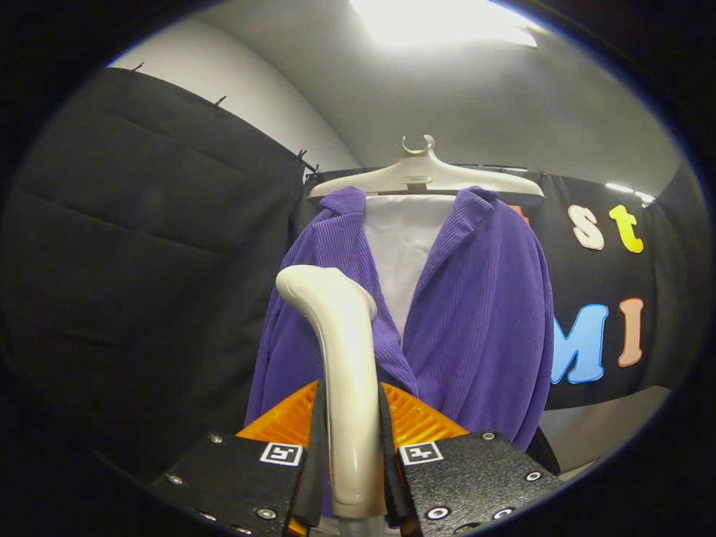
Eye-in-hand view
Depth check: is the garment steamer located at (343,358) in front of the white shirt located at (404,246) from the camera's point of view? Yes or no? yes
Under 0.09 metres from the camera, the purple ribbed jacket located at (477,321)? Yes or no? no
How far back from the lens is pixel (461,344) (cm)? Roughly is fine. 21 centimetres
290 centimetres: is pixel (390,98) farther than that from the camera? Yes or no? no
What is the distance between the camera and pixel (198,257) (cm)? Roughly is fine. 66 centimetres
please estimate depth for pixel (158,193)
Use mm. 533 millimetres
